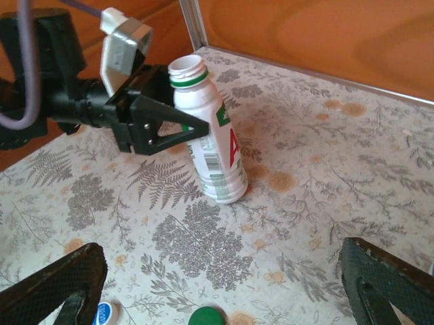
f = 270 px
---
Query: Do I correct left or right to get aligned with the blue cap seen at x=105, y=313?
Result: Left
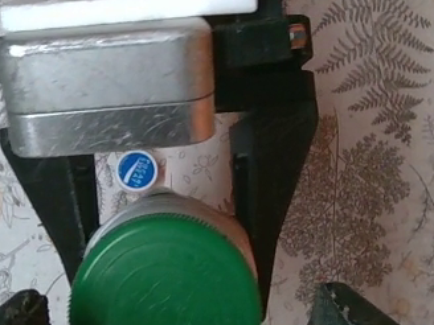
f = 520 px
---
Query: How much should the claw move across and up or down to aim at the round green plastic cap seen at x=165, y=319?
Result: Left: 0.3 cm, then down: 0.6 cm
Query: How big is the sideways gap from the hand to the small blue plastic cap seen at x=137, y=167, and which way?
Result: Left: 2.7 cm
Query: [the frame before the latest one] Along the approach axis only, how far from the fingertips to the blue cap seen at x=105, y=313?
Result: ~12.5 cm
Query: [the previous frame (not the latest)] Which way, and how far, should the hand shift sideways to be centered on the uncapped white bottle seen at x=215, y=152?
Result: Left: 0.5 cm
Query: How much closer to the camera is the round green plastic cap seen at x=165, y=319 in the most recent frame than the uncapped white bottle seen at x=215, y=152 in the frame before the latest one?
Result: 21.1 cm
